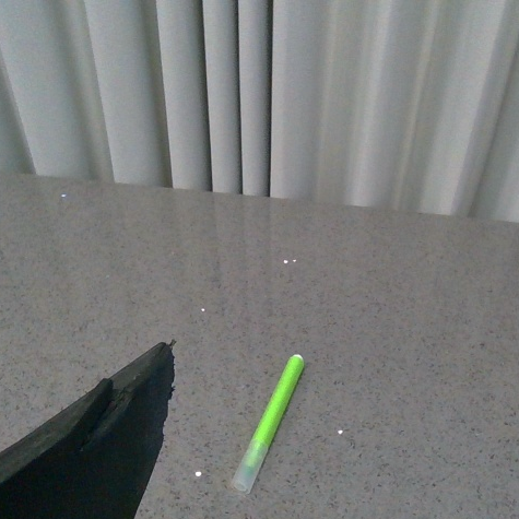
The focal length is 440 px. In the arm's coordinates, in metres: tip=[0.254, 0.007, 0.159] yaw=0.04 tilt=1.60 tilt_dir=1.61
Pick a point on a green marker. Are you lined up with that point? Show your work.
Green marker: pixel (270, 420)
Spot straight below the gripper: below the picture
Error right in the picture ≈ -0.034 m
Error up in the picture ≈ 0.169 m
Picture right, in the arm's axes = (cos(yaw), sin(yaw)) = (cos(0.04), sin(0.04)) = (0.999, 0.040)
Picture up, in the arm's axes = (-sin(yaw), cos(yaw)) = (-0.040, 0.999)
Move = error right * picture right + error up * picture up = -0.034 * (0.999, 0.040) + 0.169 * (-0.040, 0.999) = (-0.041, 0.167) m
Goal = tip + move = (0.254, 0.007) + (-0.041, 0.167) = (0.213, 0.174) m
Distance to move = sqrt((-0.041)^2 + 0.167^2) = 0.172 m
Lined up (within 0.02 m)? 0.172 >= 0.02, so no
